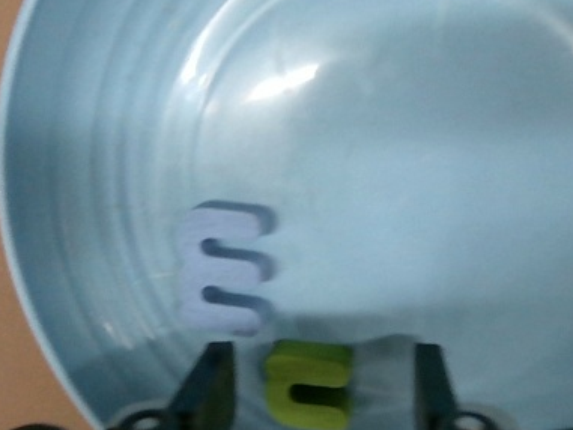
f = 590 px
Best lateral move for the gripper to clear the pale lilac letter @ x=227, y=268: right.
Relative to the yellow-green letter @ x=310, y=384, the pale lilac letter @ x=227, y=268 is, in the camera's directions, 22 mm to the left, 35 mm up and 8 mm back.
